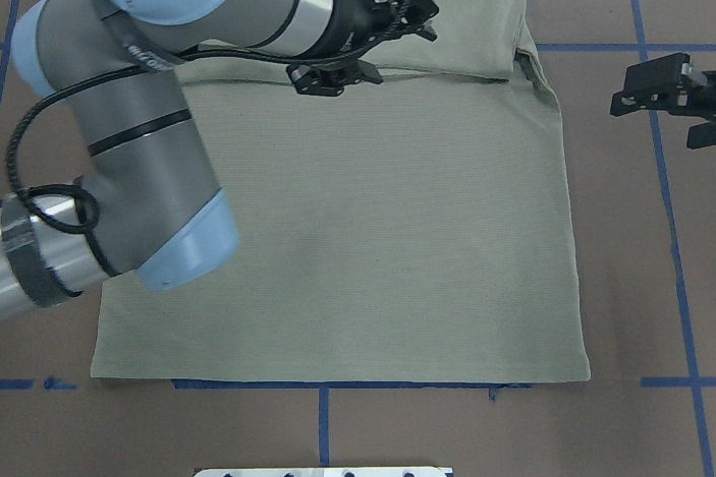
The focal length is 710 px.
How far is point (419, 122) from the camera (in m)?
0.861
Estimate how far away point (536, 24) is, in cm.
91.6
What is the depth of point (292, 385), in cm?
75.6
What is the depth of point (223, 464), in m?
0.726
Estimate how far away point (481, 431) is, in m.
0.741
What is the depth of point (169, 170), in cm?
47.6
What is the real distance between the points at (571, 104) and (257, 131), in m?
0.387
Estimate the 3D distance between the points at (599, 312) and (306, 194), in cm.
35.3
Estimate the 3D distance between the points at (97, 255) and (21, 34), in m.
0.161
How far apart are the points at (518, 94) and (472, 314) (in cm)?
27.6
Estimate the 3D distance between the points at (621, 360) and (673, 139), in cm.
27.2
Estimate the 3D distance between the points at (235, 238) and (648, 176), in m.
0.555
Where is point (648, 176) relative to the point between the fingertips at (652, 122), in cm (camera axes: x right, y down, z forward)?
6.8, 6.2, 16.9
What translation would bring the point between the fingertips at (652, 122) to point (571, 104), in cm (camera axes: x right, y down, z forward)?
-1.2, -2.5, 20.1
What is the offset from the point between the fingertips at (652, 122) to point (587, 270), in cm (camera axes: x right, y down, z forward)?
-2.0, 16.4, 12.3
